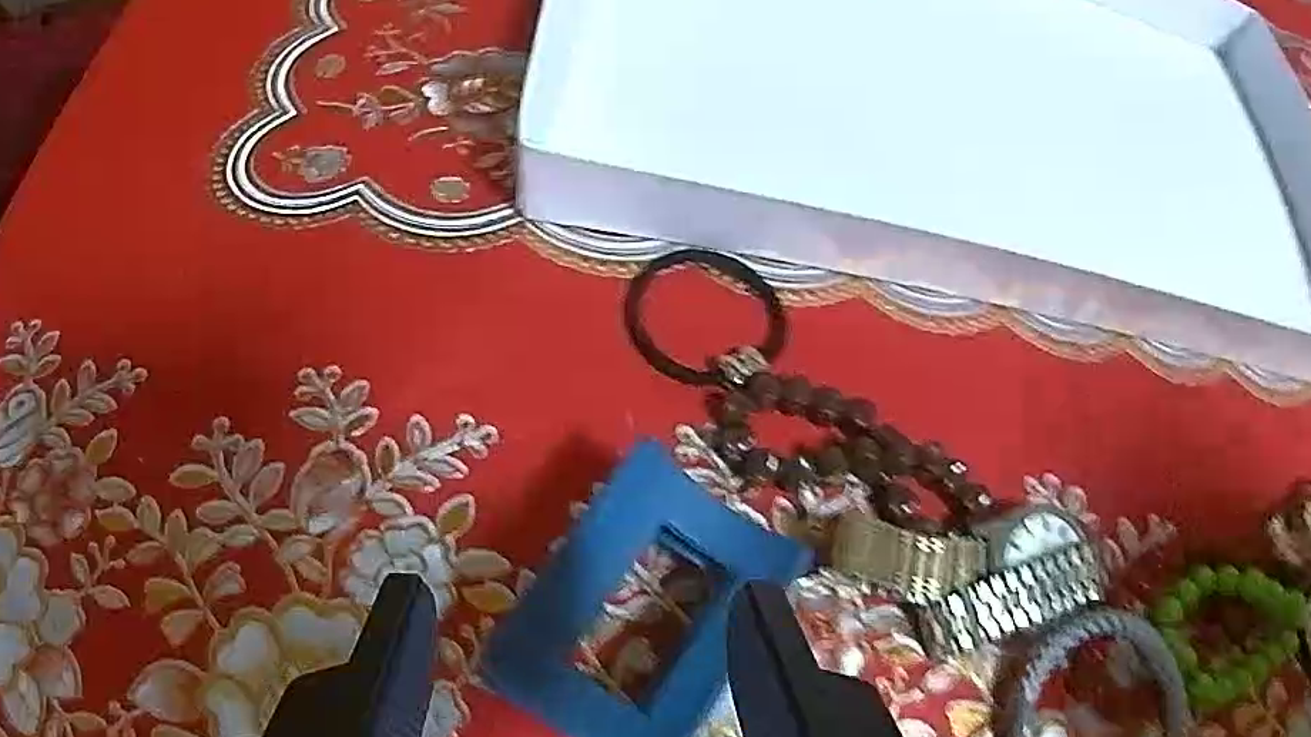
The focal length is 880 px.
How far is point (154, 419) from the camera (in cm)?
22.5
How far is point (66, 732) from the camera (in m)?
0.184
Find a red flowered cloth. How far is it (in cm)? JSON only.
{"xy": [268, 348], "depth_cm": 23.7}
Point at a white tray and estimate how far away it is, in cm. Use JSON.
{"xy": [783, 53], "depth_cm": 29.9}
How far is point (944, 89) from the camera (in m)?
0.297
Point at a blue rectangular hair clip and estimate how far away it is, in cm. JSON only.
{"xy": [647, 502], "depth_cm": 19.3}
